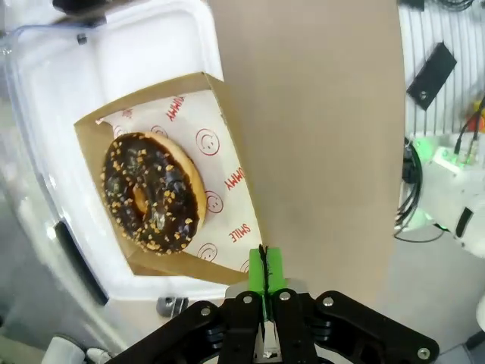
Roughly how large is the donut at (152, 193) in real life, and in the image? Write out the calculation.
Actual span ≈ 8.3 cm
Opposite edges: (114, 141), (184, 248)
Span in pixels = √((184 − 114)² + (248 − 141)²) = 128 px
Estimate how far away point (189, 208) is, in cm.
16.1
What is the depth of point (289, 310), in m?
0.094
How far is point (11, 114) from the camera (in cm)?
31.0
